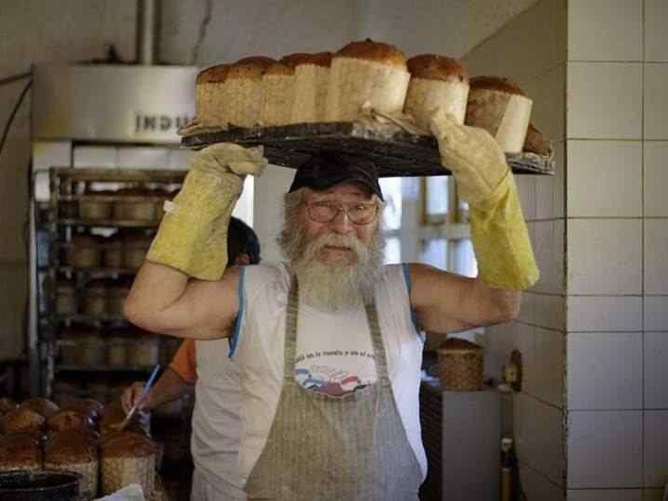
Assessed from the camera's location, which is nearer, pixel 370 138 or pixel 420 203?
pixel 370 138

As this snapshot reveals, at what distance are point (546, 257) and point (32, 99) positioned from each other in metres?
3.50

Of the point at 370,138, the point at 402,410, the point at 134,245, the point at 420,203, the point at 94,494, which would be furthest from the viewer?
the point at 420,203

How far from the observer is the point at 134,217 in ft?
17.2

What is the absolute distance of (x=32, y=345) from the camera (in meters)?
5.86

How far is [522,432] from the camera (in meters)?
3.96

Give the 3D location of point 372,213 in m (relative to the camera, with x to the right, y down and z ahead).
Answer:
(0.09, -0.08, 2.43)

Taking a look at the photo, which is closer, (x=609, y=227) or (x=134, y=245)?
(x=609, y=227)

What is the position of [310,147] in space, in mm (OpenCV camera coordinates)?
(-50, -219, 2239)

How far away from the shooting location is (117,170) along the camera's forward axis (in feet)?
17.1

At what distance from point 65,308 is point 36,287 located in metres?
0.58

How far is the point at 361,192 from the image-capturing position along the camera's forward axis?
7.82 ft

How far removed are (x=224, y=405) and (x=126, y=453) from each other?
47 centimetres

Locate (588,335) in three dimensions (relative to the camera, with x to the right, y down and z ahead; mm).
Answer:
(851, 284, 3523)

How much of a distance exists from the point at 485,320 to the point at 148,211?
3100 millimetres

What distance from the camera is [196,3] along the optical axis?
711 centimetres

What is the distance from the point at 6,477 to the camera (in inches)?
98.1

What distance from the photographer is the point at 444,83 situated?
2104mm

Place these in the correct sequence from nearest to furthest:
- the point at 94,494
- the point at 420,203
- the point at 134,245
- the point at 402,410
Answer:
the point at 402,410 < the point at 94,494 < the point at 134,245 < the point at 420,203

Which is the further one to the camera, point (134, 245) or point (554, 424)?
point (134, 245)

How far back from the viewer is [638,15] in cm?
353

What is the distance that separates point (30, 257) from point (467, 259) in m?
2.40

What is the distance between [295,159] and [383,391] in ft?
1.86
